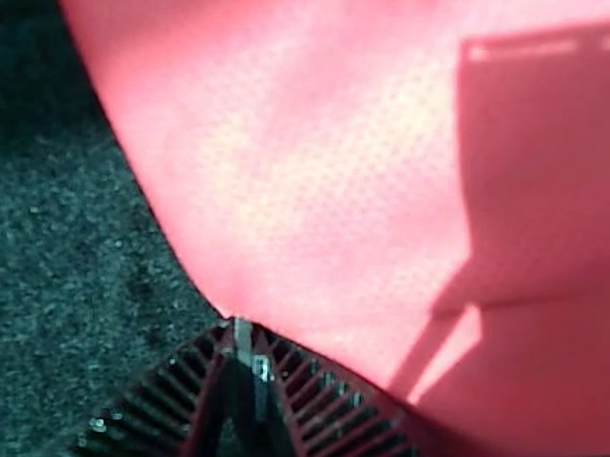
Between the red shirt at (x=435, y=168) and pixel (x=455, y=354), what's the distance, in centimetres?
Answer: about 3.6 cm
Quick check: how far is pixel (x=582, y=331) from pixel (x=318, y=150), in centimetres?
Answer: about 5.8 cm
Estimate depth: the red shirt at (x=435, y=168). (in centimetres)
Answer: about 10.1 cm
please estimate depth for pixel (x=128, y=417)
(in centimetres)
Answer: about 9.6 cm
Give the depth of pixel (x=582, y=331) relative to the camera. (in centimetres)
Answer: about 11.3 cm
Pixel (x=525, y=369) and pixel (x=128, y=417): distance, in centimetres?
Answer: about 7.0 cm
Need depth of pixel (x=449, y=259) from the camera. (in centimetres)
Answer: about 10.7 cm
